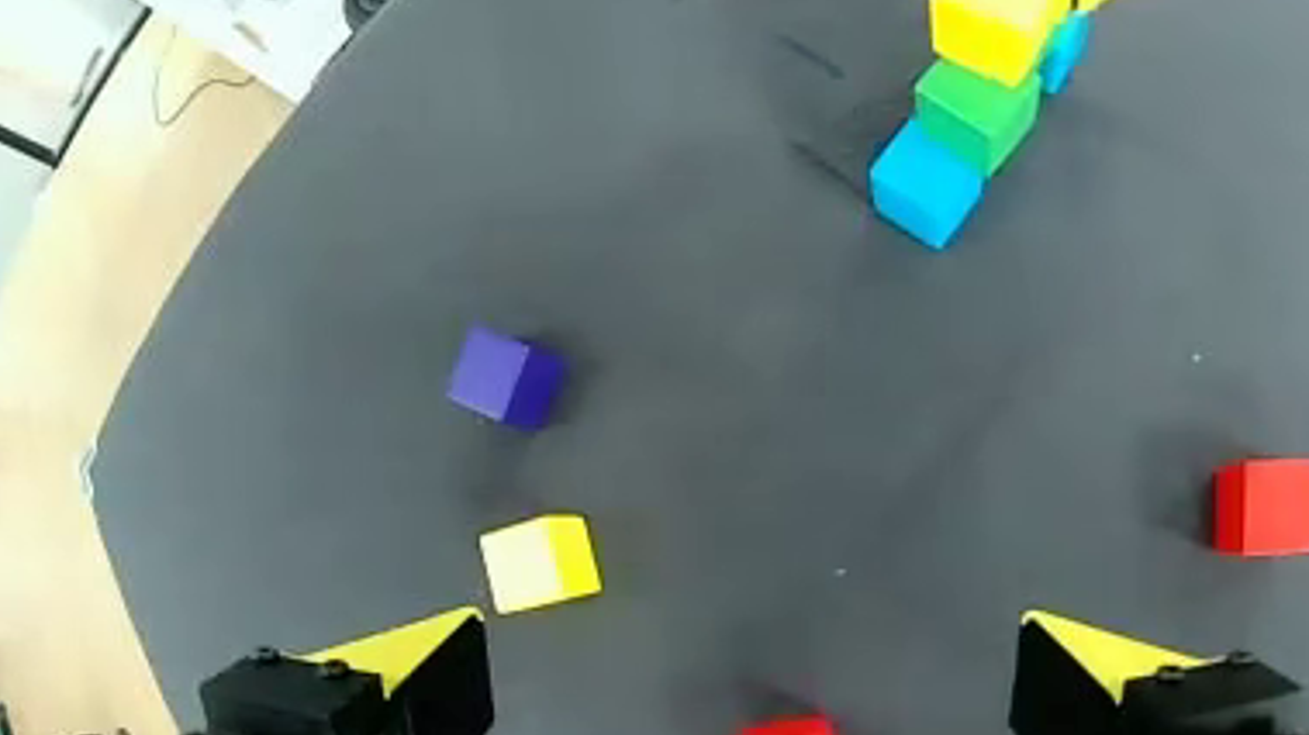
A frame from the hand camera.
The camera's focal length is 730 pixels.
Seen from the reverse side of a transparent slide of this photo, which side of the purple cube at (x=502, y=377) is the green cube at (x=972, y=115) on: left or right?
Left.
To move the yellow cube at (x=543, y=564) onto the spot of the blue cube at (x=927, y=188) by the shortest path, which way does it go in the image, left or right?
Right.
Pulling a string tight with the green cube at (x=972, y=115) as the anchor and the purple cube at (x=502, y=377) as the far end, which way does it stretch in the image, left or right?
Left.
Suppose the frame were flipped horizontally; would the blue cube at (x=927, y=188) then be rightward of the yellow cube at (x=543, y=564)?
No.
